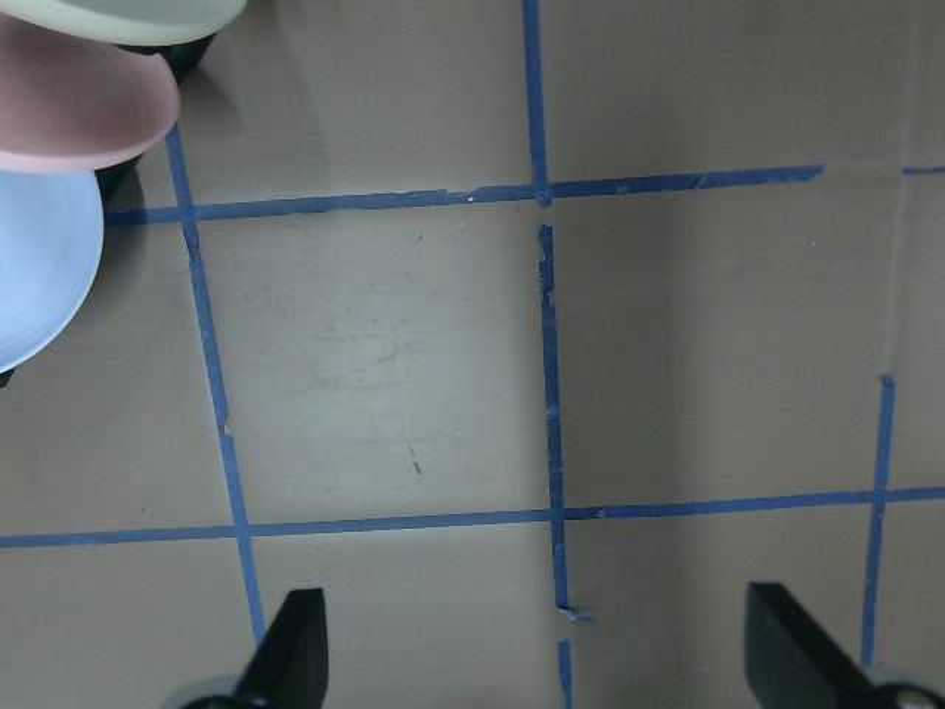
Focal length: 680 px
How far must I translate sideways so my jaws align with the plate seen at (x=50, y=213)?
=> 11.3 inches to the left
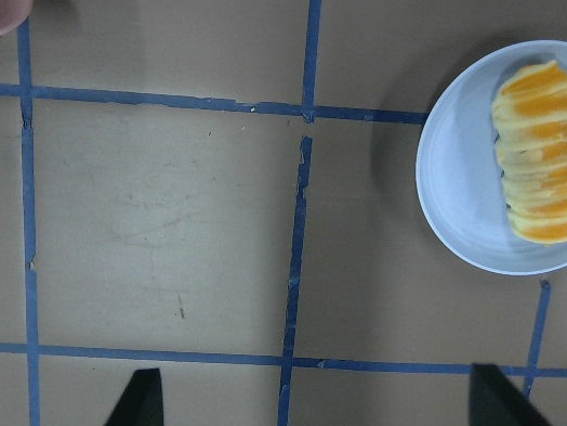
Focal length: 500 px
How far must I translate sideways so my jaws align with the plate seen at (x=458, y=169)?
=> 5.9 inches to the right
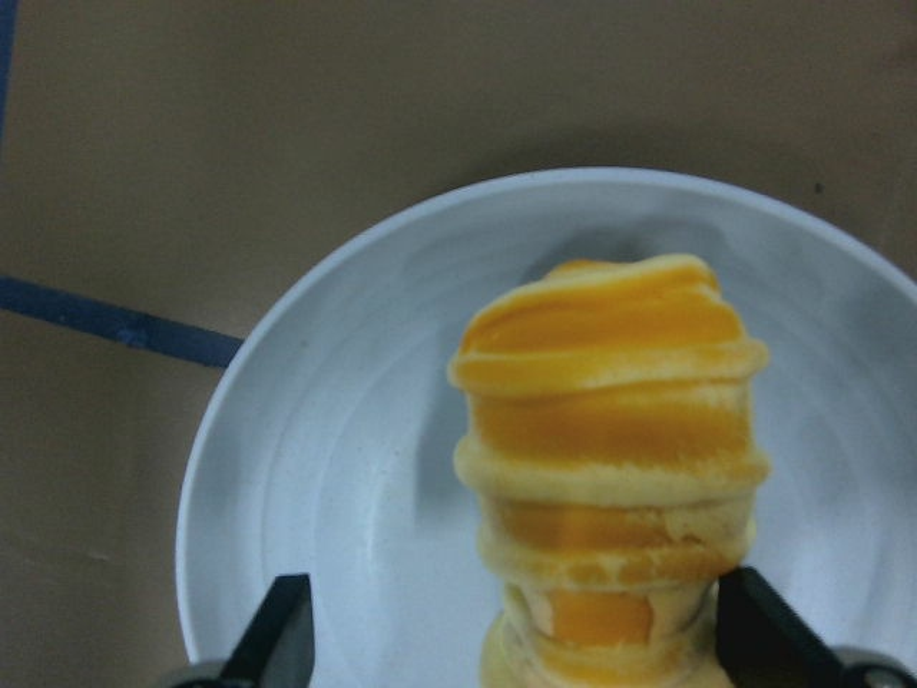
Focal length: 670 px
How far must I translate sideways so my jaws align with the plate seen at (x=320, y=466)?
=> 2.0 inches to the left
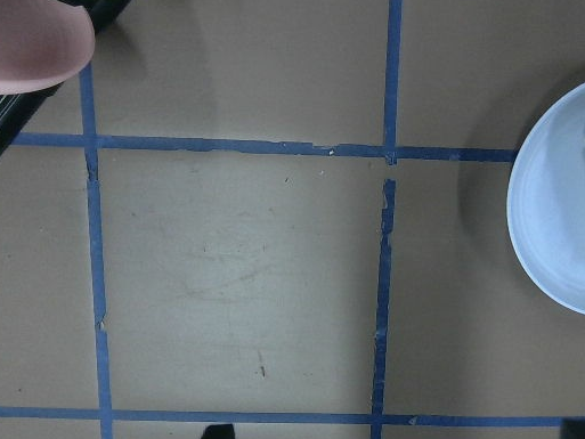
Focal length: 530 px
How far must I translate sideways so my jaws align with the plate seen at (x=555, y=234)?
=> 6.2 inches to the right
